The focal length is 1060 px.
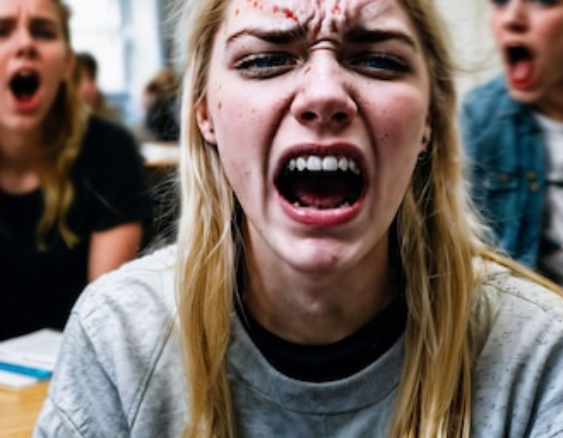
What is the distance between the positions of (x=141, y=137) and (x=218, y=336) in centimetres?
399

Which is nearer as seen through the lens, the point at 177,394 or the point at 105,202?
the point at 177,394

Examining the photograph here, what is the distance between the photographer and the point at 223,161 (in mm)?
1346

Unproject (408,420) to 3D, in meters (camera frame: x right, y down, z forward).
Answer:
(0.15, 0.24, 1.26)

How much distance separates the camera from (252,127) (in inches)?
50.9

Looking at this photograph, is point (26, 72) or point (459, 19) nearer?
point (459, 19)

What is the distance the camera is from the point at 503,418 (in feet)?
4.05

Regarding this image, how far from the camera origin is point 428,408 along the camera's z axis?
124 cm

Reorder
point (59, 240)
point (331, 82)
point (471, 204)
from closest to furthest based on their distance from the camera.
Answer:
point (331, 82)
point (471, 204)
point (59, 240)

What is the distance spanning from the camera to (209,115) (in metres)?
1.39

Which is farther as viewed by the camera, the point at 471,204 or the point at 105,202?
the point at 105,202

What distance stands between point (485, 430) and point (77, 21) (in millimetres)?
4270

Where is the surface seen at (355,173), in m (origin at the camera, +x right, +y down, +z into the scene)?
(0.09, -0.06, 1.30)

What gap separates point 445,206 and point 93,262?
1.52 m

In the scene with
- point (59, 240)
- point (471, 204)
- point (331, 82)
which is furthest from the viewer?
point (59, 240)

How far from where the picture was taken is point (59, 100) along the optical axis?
2.87 meters

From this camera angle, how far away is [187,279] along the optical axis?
1.33 metres

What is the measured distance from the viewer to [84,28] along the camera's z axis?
5159mm

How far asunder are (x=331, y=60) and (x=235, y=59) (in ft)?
0.43

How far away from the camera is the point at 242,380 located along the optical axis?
1309 millimetres

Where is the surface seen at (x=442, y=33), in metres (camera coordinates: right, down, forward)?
(0.21, -0.24, 1.39)

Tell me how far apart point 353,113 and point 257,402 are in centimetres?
37

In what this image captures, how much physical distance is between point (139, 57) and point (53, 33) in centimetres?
229
